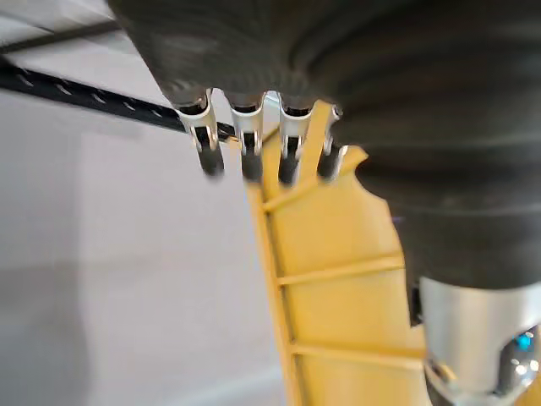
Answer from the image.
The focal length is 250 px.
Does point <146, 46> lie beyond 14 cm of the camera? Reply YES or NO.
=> NO
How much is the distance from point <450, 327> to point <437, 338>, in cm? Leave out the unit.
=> 1.1
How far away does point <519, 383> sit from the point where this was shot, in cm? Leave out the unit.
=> 7.1
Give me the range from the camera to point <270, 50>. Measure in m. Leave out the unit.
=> 0.061
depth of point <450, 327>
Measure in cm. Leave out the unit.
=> 7.6
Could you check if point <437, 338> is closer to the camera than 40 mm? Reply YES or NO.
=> NO
